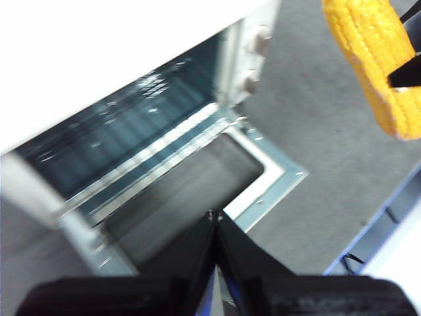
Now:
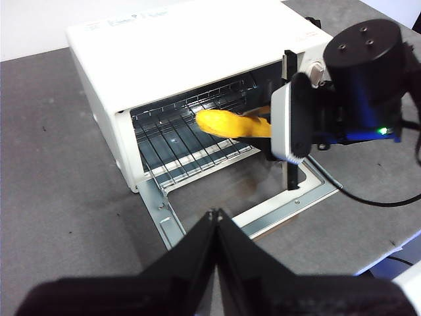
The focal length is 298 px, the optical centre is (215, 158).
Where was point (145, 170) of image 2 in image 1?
[64, 199]
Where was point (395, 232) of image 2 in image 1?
[364, 210]
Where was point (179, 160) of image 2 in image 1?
[106, 176]
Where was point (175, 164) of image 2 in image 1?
[103, 182]
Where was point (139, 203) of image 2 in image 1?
[67, 237]
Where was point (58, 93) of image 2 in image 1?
out of view
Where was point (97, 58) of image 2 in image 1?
out of view
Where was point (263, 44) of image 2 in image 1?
[189, 11]
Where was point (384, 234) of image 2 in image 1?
[353, 214]
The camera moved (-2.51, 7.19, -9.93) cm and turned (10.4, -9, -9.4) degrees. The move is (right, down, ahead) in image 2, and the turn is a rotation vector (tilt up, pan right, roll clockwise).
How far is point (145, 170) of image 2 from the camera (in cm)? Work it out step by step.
Match in image 1: (64, 199)
Lens distortion: small
Corrected for the turn = (64, 199) rotated by (-10.4, 9, 9.4) degrees = (106, 230)
Parallax in y = 230 − 170 = 60 px
Pixels from centre = 230 − 158 = 72 px
Depth = (focal length × move down − pixels from centre × move ahead) ÷ parallax = (298 × 7.19 − 72 × (-9.93)) ÷ 60 = (2142.62 − (-714.96)) ÷ 60 = 2857.58 ÷ 60 = 47.6 cm
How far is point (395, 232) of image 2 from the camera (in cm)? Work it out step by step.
Match in image 1: (364, 210)
Lens distortion: small
Corrected for the turn = (364, 210) rotated by (-10.4, 9, 9.4) degrees = (422, 309)
Parallax in y = 309 − 232 = 77 px
Pixels from centre = 309 − 158 = 151 px
Depth = (focal length × move down − pixels from centre × move ahead) ÷ parallax = (298 × 7.19 − 151 × (-9.93)) ÷ 77 = (2142.62 − (-1499.43)) ÷ 77 = 3642.05 ÷ 77 = 47.3 cm
